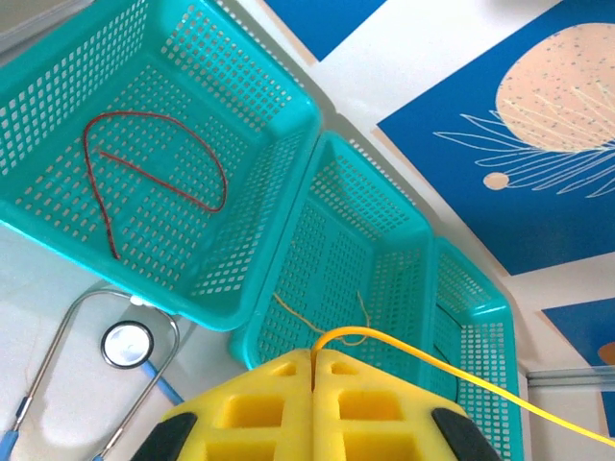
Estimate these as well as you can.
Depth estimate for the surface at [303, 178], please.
About 457 mm
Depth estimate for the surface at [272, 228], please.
About 399 mm
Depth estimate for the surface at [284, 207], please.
About 421 mm
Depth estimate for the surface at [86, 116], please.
About 407 mm
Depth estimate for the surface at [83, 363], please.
About 337 mm
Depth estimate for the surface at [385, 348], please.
About 533 mm
